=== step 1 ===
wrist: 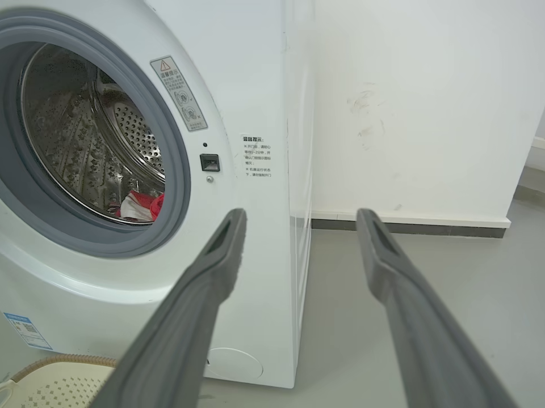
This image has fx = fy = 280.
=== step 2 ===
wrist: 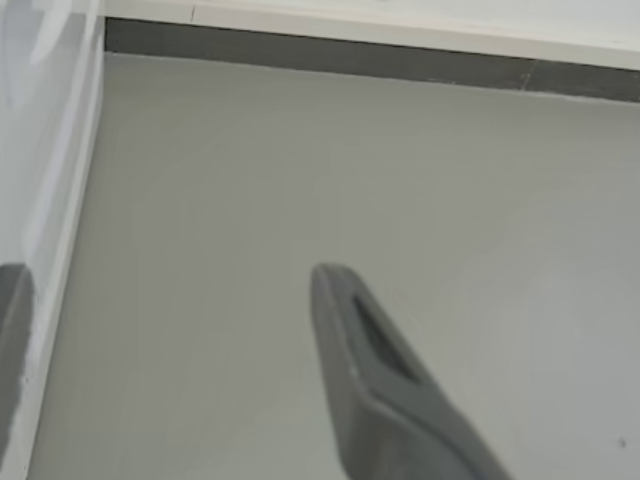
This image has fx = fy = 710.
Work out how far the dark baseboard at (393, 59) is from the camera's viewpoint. Roughly 854 mm
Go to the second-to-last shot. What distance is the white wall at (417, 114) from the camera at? Roughly 792 mm
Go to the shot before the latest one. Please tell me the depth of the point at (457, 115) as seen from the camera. Roughly 766 mm
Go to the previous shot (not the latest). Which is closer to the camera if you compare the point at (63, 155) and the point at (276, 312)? The point at (276, 312)
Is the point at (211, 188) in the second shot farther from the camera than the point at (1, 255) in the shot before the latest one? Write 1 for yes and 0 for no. 1
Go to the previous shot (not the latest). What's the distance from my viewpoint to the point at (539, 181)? Roughly 1150 mm
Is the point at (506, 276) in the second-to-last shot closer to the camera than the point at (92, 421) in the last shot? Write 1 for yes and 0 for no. 0
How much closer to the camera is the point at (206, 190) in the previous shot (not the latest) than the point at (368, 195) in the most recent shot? 356 mm
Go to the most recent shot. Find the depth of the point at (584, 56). Roughly 856 mm
